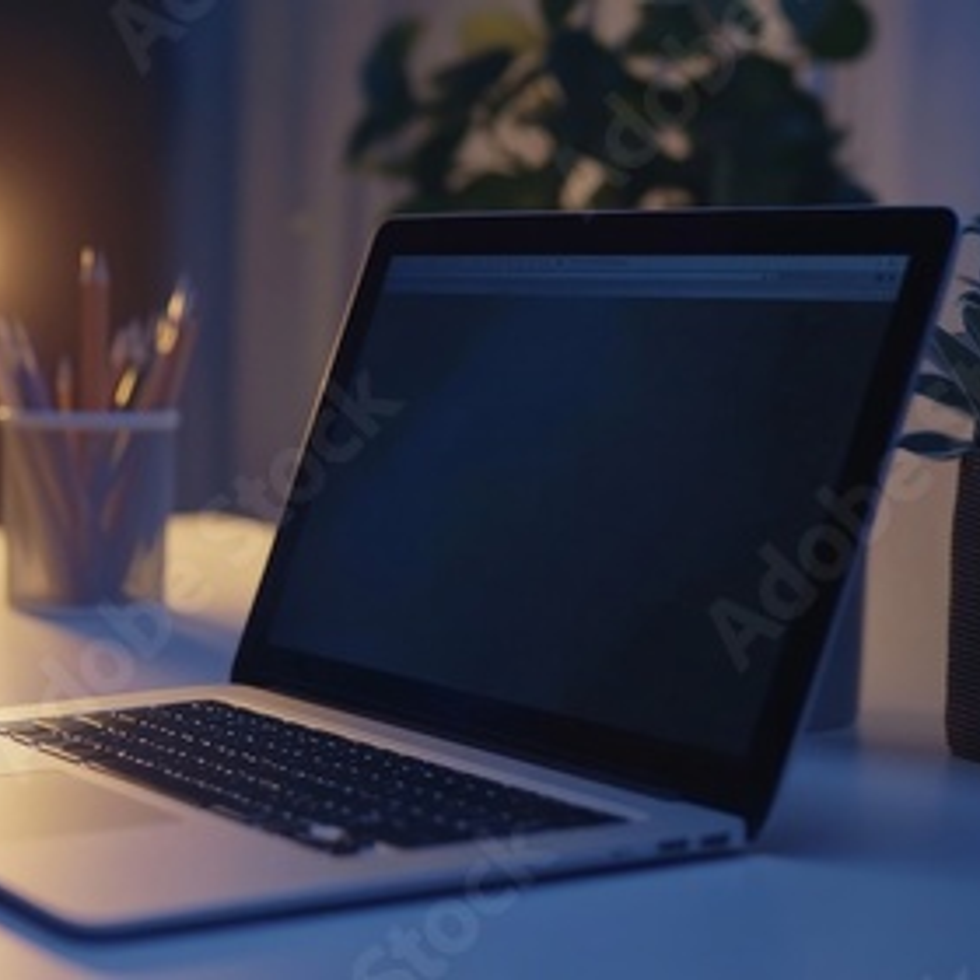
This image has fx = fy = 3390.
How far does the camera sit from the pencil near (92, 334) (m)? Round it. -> I'd estimate 1.61 meters.
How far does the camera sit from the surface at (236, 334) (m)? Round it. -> I'd estimate 2.48 meters.
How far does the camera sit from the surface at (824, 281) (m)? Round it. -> I'd estimate 1.20 meters.
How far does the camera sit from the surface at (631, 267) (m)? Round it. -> I'd estimate 1.27 meters.
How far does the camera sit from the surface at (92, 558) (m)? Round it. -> I'd estimate 1.60 meters.
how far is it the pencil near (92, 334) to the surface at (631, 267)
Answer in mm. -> Straight line: 398 millimeters.
